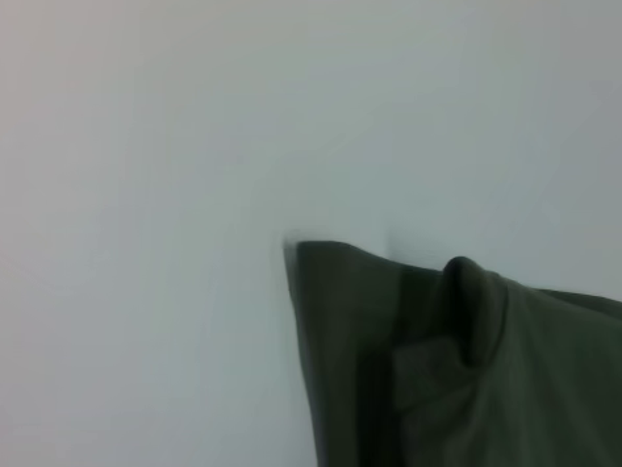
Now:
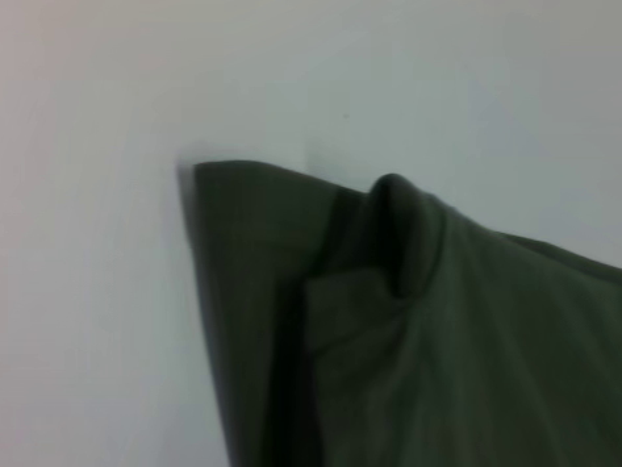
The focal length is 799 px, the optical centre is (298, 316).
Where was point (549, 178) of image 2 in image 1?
[601, 239]
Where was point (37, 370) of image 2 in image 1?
[189, 433]
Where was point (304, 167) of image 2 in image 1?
[385, 252]
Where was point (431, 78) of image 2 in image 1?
[491, 162]
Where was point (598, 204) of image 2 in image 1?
out of view
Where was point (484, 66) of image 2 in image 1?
[538, 146]
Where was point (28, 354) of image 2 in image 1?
[182, 421]
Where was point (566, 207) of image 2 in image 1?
[618, 264]
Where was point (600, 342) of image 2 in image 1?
out of view
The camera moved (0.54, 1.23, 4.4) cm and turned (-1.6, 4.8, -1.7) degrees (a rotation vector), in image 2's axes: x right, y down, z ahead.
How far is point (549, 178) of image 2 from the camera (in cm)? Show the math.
Match in image 1: (601, 239)
Lens distortion: small
With the camera's turn undone = (601, 239) rotated by (1.6, -4.8, 1.7) degrees = (530, 227)
Shift in y = 227 - 178 = 49 px
Pixels from centre = 227 - 316 = -89 px
Depth = (focal length · move down - pixels from centre · move ahead) / shift = (799 · 1.23 - (-89) · 4.4) / 49 = (982.77 - (-391.6)) / 49 = 1374.37 / 49 = 28.0 cm
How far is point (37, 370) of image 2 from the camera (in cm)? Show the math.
Match in image 1: (189, 433)
Lens distortion: small
With the camera's turn undone = (189, 433) rotated by (1.6, -4.8, 1.7) degrees = (117, 408)
Shift in x = 117 - 37 = 80 px
Pixels from centre = 117 - 298 = -181 px
Depth = (focal length · move right - pixels from centre · move ahead) / shift = (799 · 0.54 - (-181) · 4.4) / 80 = (431.46 - (-796.4)) / 80 = 1227.86 / 80 = 15.3 cm
